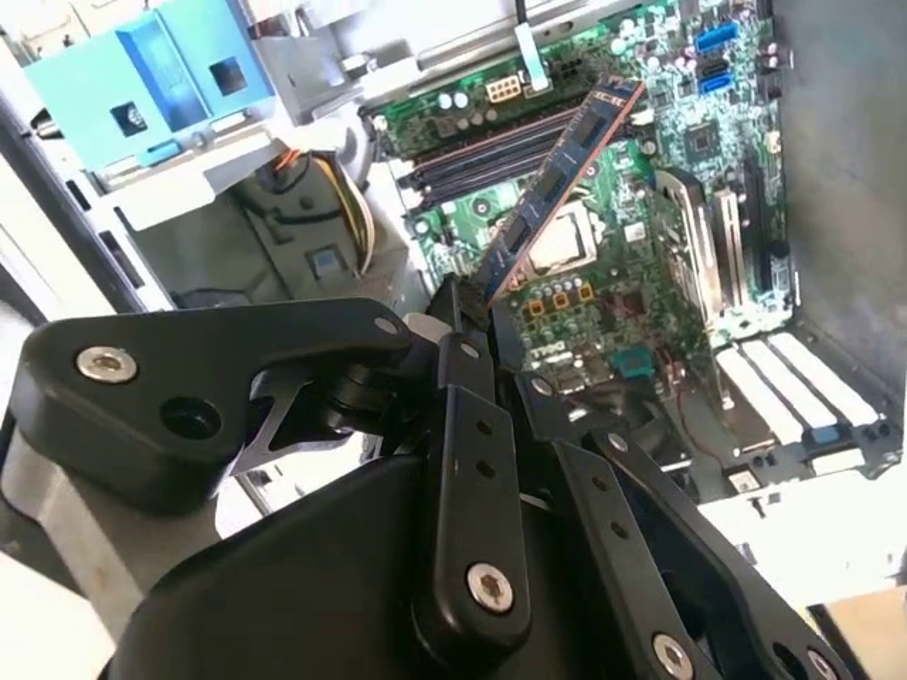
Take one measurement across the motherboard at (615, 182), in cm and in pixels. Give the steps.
Actual span: about 24.4 cm
Edges: (559, 40), (689, 368)
Span in pixels = sqrt((689 - 559)^2 + (368 - 40)^2) = 353 px
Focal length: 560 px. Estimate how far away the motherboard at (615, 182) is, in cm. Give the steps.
Distance = focal length * actual span / span in pixels = 560 * 24.4 / 353 = 38.7 cm
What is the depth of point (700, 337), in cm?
35.9
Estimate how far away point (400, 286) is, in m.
0.341
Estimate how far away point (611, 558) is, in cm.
7.5
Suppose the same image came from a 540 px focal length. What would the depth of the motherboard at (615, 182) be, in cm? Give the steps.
Distance = focal length * actual span / span in pixels = 540 * 24.4 / 353 = 37.3 cm
